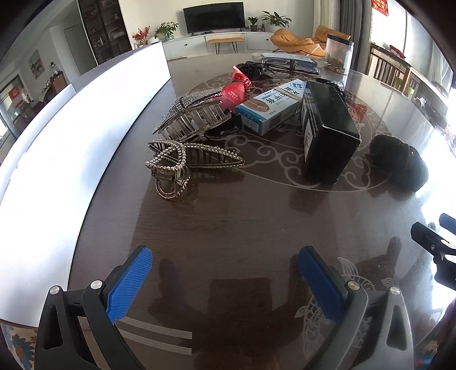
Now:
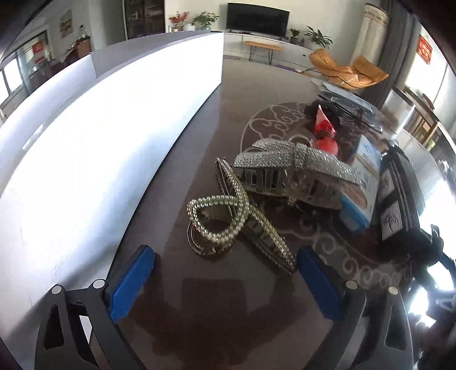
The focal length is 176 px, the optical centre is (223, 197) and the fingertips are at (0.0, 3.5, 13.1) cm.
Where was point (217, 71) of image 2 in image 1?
[163, 71]
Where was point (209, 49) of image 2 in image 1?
[151, 59]
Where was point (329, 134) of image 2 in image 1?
[240, 81]
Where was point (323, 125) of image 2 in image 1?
[235, 77]
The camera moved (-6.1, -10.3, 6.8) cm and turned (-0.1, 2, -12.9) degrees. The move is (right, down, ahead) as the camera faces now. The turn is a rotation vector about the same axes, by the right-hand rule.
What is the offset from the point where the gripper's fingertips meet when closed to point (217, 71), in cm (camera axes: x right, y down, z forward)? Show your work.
Match in image 1: (163, 71)
Lens distortion: too large to triangulate
Depth by eye: about 22.0 cm
Right of the camera: about -1.0 cm
Down from the camera: about -19.4 cm
Offset = (right, down, depth) - fingertips = (-1.0, -19.4, 22.0) - (0.0, 3.5, 13.1) = (-1.0, -22.9, 8.9) cm
Would closing now pinch that exact spot? no
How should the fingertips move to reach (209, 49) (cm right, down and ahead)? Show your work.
Match in image 1: (151, 59)
Lens distortion: too large to triangulate
Depth by eye: about 16.5 cm
Right of the camera: about -1.8 cm
Down from the camera: about -19.0 cm
Offset = (right, down, depth) - fingertips = (-1.8, -19.0, 16.5) - (0.0, 3.5, 13.1) = (-1.8, -22.5, 3.4) cm
Would closing now pinch that exact spot? no
